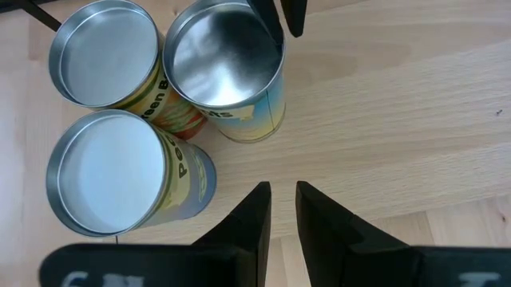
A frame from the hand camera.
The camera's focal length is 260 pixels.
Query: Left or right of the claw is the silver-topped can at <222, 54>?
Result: left
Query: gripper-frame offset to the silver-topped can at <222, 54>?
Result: left 3.0 cm; up 5.4 cm; forward 5.5 cm
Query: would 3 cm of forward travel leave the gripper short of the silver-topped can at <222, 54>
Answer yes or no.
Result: yes
